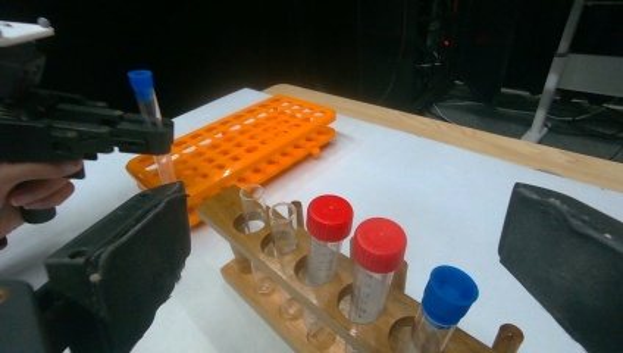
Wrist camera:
If a grasp were aimed at the exact centre of this view, on which side of the blue cap at pixel (450, 290) would the gripper close, left or right?
left
To centre the blue cap at pixel (450, 290) in the frame, would a right or left pan of the camera help?
right
